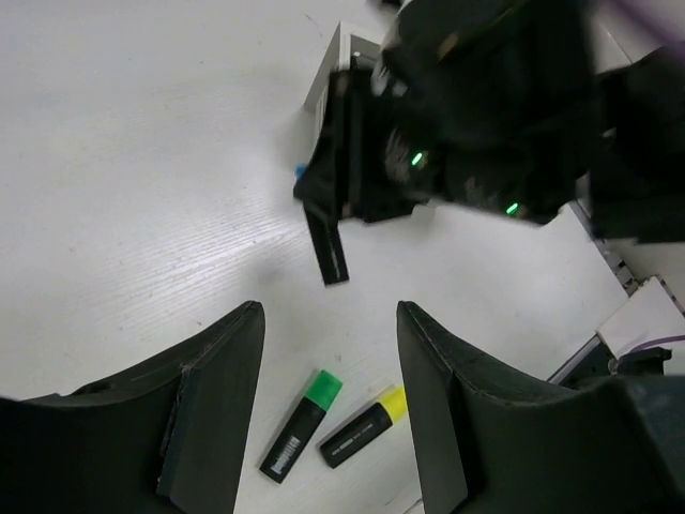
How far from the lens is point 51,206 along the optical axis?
0.374m

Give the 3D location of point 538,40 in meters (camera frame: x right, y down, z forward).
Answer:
(0.068, -0.079, 0.147)

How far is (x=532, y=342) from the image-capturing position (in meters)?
0.533

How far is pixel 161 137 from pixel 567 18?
0.402 m

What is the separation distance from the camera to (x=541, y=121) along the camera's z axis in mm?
170

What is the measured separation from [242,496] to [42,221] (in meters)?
0.298

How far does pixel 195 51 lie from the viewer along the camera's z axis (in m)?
0.487

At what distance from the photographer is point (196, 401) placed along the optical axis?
8.3cm

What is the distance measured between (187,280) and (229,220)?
0.077 metres

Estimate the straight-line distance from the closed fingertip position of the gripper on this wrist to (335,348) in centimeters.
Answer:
29.0

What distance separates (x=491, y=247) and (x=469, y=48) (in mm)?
444

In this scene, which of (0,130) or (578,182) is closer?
(578,182)

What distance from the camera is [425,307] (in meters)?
0.490

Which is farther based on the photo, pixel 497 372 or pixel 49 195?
pixel 49 195

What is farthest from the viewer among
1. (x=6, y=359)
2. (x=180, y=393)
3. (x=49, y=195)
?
(x=49, y=195)

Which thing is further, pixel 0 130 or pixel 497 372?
pixel 0 130

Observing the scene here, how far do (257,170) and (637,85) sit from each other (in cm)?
36.5

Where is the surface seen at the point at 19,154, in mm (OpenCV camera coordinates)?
(-298, -99, 378)

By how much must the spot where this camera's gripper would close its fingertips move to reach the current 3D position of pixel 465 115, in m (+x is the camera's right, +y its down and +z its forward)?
(0.054, -0.076, 0.020)

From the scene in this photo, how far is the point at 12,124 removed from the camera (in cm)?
38.5

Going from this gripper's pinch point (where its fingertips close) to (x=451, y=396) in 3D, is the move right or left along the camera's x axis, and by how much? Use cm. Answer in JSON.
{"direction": "right", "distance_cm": 2.4}

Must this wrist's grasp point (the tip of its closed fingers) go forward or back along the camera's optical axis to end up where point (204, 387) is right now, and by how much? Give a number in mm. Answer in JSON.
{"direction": "back", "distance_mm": 62}

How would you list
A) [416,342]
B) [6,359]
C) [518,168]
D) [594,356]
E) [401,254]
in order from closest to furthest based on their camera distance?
[416,342], [518,168], [6,359], [401,254], [594,356]

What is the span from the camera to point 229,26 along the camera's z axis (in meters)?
0.519

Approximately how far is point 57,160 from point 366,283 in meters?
0.328

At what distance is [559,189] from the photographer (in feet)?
0.613

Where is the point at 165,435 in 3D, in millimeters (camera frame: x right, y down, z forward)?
(-30, 29, 70)
